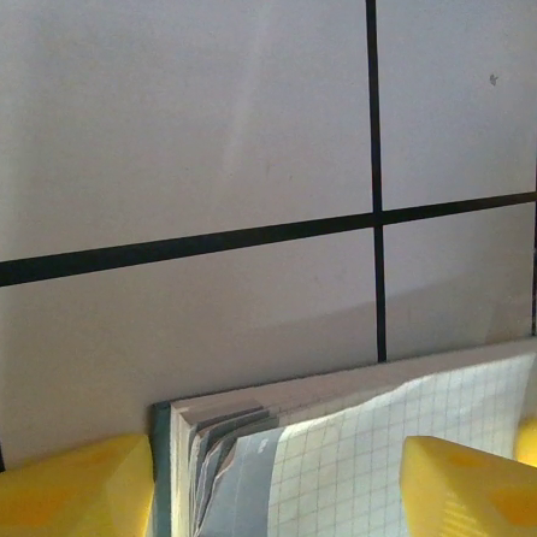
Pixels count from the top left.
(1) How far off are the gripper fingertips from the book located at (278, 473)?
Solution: 0.3 centimetres
